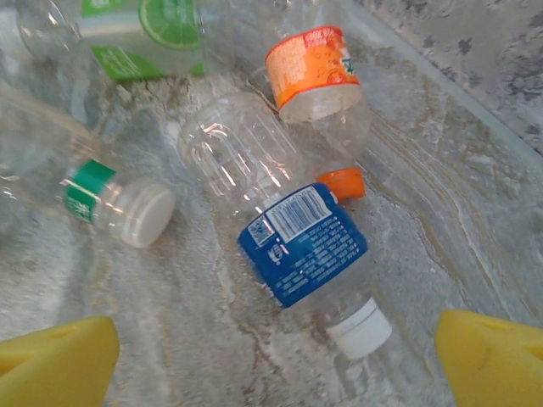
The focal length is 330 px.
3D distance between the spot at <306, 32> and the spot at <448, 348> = 7.8 in
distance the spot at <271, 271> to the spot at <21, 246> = 6.8 in
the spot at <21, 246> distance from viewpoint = 8.5 in
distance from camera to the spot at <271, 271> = 6.5 in
